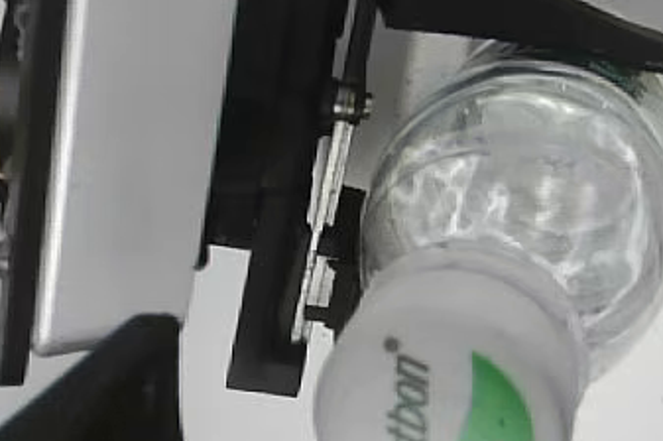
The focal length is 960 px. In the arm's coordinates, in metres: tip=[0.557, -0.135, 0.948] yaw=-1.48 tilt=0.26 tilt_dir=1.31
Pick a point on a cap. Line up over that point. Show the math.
Cap: pixel (445, 412)
Spot straight below the gripper: (435, 385)
Offset right in the picture ≈ 0.003 m
Offset up in the picture ≈ 0.003 m
Picture right, in the arm's axes = (cos(yaw), sin(yaw)) = (cos(-1.48), sin(-1.48)) = (0.091, -0.996)
Picture up, in the arm's axes = (-sin(yaw), cos(yaw)) = (0.996, 0.091)
Move = offset right × picture right + offset up × picture up = 0.003 × (0.091, -0.996) + 0.003 × (0.996, 0.091) = (0.003, -0.003) m
New position = tip + move = (0.557, -0.135) + (0.003, -0.003) = (0.560, -0.138) m
Length of the move = √(0.003² + (-0.003)²) = 0.004 m
Already lined up (within 0.02 m)? 0.004 < 0.02, so yes
